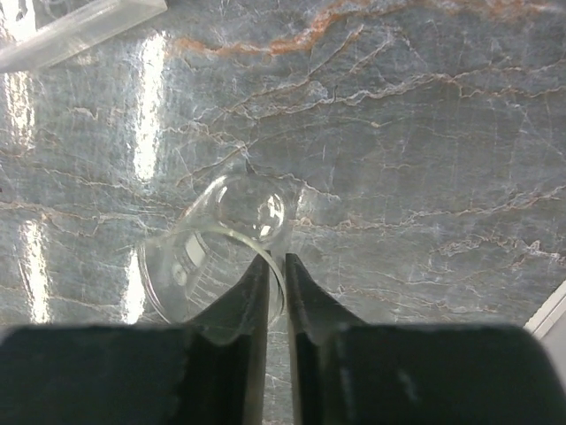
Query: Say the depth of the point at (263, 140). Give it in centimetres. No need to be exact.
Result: About 18 cm
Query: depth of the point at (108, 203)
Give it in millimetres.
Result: About 204 mm
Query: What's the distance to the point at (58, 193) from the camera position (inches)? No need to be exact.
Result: About 8 in
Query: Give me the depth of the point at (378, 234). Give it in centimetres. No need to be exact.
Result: About 19 cm
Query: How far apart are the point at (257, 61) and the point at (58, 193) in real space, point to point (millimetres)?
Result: About 143 mm
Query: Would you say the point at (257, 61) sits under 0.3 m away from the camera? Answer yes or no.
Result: Yes
